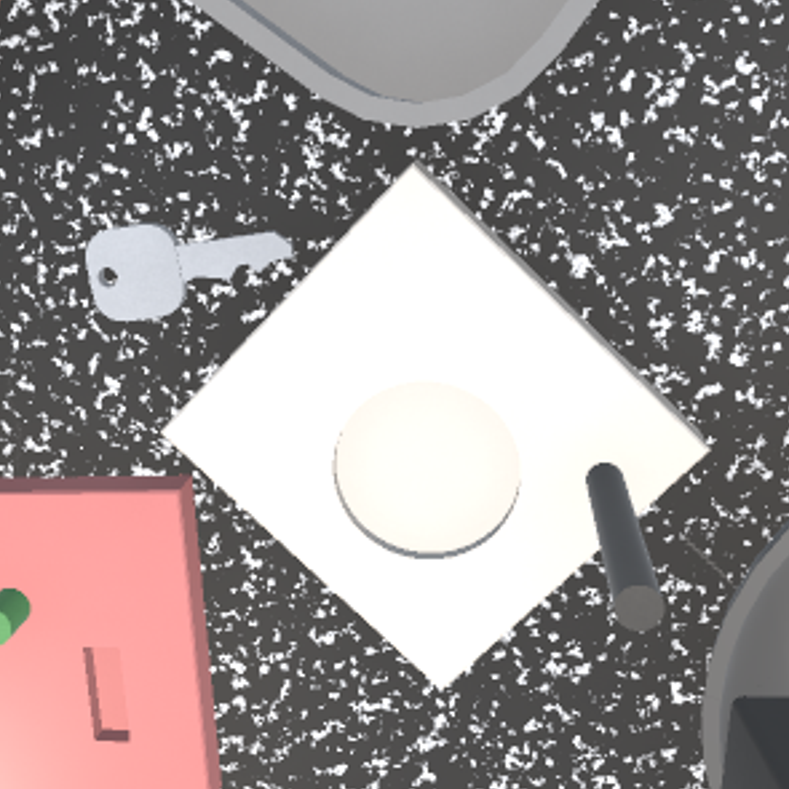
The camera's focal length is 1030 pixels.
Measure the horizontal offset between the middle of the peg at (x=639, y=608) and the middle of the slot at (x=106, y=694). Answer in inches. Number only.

4

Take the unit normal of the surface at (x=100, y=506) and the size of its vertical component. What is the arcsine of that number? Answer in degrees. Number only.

88

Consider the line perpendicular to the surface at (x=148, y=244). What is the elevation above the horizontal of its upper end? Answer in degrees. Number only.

89

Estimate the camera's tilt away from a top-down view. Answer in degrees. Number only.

17

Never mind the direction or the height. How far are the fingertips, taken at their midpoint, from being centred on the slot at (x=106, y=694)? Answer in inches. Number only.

4

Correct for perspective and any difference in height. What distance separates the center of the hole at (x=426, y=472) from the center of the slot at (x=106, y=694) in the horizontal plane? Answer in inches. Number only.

3

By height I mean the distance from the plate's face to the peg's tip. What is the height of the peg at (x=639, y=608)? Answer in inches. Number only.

2

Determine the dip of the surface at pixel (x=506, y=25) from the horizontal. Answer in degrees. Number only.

0

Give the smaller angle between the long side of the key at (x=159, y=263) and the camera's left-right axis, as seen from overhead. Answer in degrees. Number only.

9

